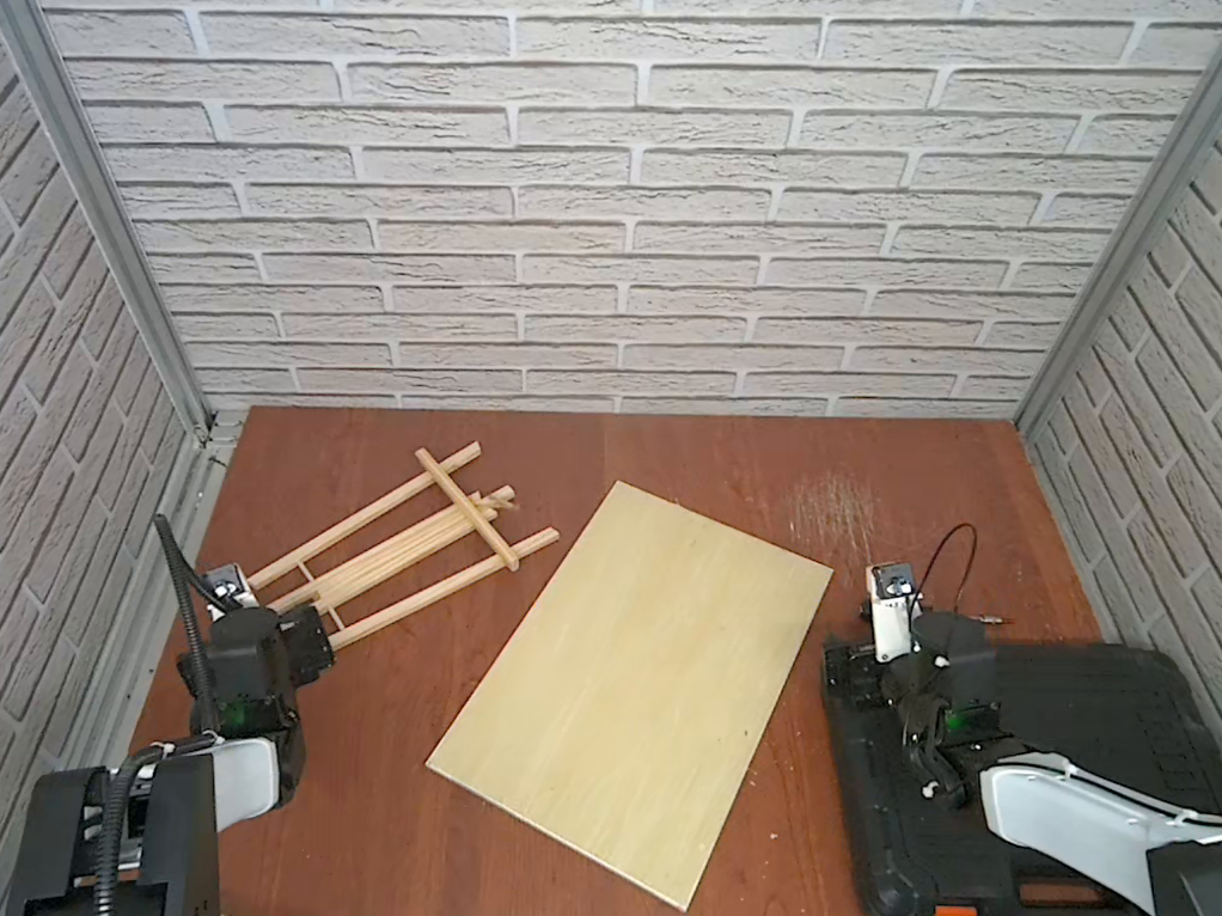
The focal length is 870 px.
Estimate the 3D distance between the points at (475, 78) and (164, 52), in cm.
31.3
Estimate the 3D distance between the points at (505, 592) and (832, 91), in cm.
66.3
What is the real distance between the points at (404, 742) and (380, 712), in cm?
4.5
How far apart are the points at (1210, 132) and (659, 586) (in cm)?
75.7
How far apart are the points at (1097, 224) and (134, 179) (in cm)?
112.2
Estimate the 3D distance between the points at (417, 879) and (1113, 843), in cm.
59.9
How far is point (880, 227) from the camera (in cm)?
104.3
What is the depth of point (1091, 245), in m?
1.05
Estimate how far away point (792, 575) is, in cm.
106.4
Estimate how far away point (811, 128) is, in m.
0.94
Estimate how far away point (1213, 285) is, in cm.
91.4
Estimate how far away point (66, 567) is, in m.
0.95
